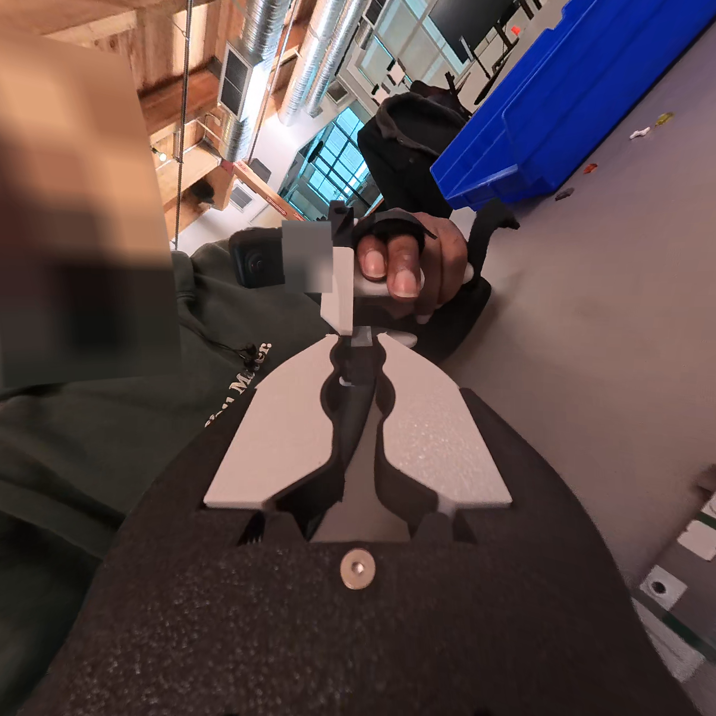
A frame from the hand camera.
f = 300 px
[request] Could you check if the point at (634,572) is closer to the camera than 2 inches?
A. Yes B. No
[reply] B
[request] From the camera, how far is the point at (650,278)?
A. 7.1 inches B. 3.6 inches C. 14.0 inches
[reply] A
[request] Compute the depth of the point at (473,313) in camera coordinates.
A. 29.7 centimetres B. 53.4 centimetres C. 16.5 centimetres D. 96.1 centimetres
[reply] A
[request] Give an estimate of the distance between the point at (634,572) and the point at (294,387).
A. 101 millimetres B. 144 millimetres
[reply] B
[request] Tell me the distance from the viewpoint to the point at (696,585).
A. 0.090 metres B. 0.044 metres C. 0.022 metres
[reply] A
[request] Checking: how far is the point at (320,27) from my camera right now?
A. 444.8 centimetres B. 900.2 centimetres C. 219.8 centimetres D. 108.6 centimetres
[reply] A
